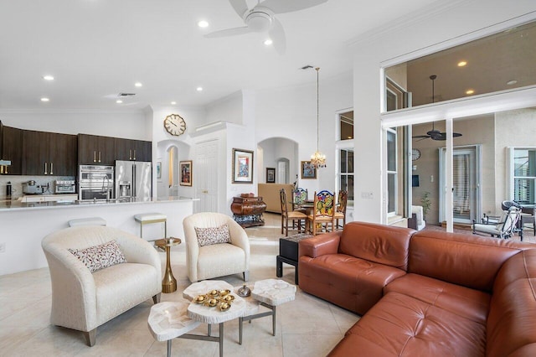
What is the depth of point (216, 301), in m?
1.85
